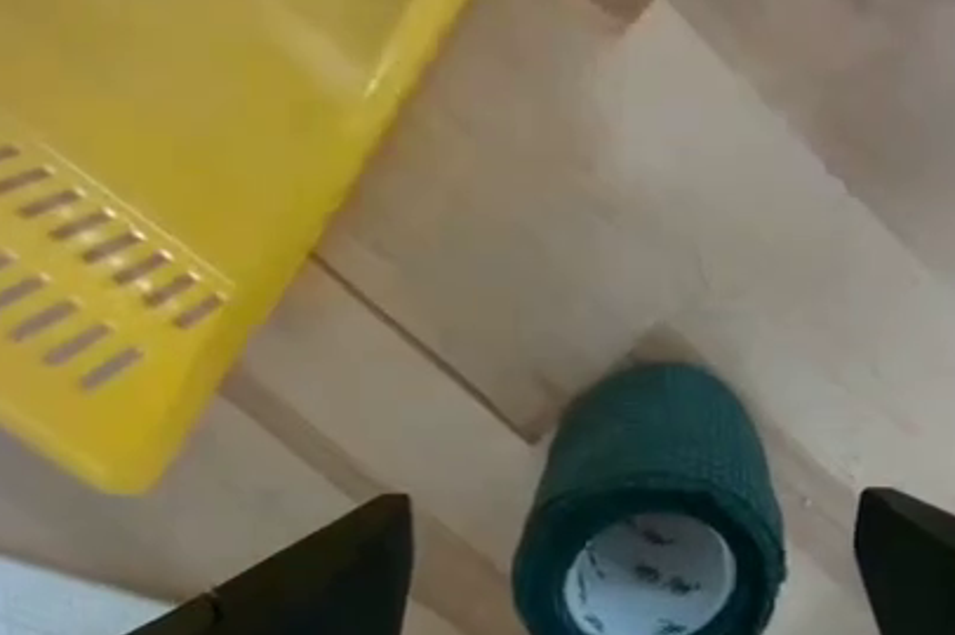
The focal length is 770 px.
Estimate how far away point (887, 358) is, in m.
0.16
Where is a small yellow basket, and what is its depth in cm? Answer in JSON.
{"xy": [107, 137], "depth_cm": 16.3}
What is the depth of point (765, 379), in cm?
16.7
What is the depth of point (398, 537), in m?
0.09
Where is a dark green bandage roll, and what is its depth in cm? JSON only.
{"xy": [650, 553], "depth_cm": 14.2}
